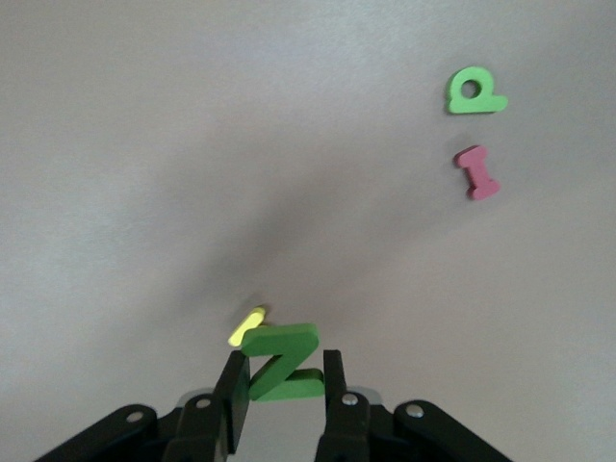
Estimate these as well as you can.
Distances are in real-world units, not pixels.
Pixel (183, 262) and pixel (532, 311) are 24.6 centimeters apart.
Pixel (37, 30) and pixel (49, 123) are 5.0 centimeters apart.
Pixel (493, 204) and pixel (371, 271) are 8.9 centimeters apart.
Judging by eye, pixel (493, 204) is 23.6 centimeters from the camera.
Ranking pixel (532, 311) and pixel (49, 123) by depth, the farther comes out as pixel (532, 311).
Out of pixel (573, 241) and pixel (37, 30), closest to the camera is pixel (37, 30).
